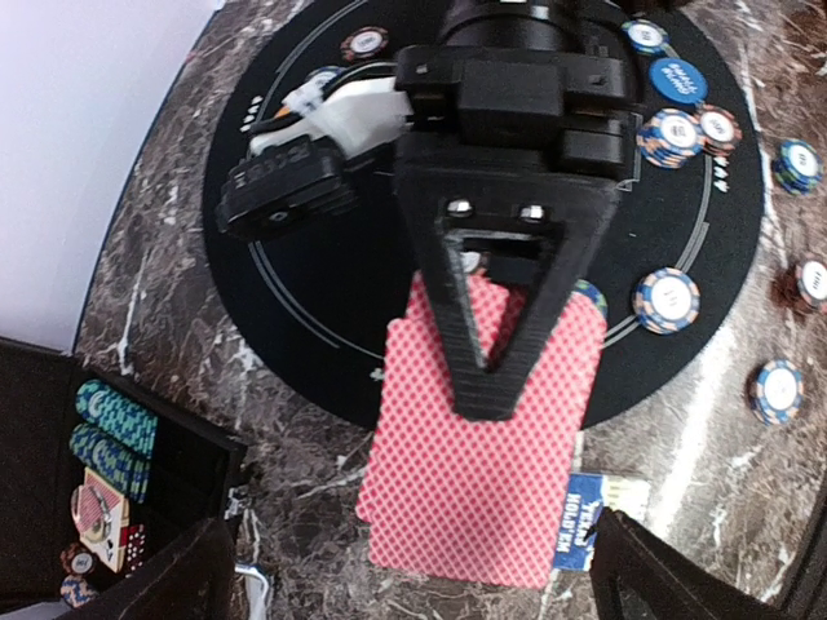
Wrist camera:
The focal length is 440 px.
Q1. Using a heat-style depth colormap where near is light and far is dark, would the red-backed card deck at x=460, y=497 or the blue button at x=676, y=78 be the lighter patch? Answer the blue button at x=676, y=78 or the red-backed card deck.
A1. The red-backed card deck.

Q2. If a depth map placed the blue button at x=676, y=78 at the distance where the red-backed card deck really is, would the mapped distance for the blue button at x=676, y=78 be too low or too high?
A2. Too low.

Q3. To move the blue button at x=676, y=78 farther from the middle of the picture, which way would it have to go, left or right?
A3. Right.

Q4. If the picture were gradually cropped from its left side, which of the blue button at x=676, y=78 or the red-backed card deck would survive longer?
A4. The blue button.

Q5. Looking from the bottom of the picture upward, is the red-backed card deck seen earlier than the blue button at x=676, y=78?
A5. Yes.

